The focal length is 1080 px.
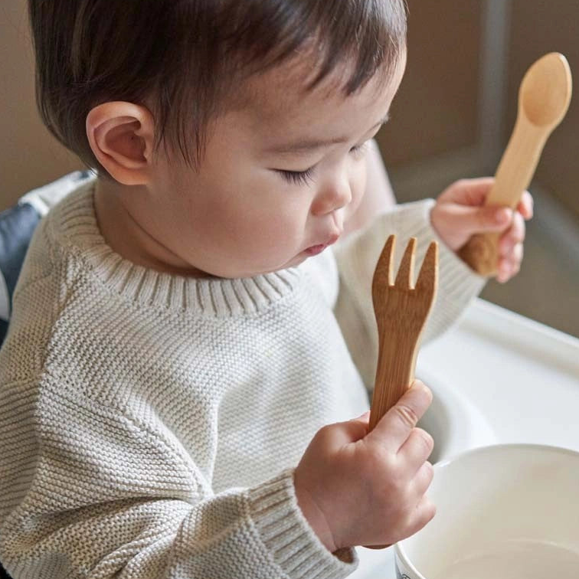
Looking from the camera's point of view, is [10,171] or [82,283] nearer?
[82,283]

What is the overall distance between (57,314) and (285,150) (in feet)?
0.54

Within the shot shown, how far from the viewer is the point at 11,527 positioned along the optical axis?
1.95 feet

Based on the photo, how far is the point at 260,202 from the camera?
60 cm

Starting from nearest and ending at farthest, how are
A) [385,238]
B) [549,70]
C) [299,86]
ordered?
1. [299,86]
2. [549,70]
3. [385,238]

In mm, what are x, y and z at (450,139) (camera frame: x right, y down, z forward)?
(306, -284, 2051)

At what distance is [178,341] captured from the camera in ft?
2.13

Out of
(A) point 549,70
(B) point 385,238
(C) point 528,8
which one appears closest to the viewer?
(A) point 549,70

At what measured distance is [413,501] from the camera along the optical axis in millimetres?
549

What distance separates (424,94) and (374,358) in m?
1.19

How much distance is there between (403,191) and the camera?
2.06 metres

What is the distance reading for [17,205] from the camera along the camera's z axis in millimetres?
798

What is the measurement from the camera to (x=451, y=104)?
201 cm

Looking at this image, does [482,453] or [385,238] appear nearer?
[482,453]

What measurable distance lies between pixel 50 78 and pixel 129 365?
17 centimetres

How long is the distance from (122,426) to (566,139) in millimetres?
1410

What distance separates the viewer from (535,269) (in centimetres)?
194

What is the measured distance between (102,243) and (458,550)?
0.95 ft

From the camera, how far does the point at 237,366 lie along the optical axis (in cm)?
67

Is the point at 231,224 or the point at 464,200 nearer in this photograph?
the point at 231,224

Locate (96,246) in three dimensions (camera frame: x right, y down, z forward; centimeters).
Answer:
(-12, -3, 66)

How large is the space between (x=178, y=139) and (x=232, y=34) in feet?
0.22

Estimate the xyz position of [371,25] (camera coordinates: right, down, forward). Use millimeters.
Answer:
(43, -140, 575)
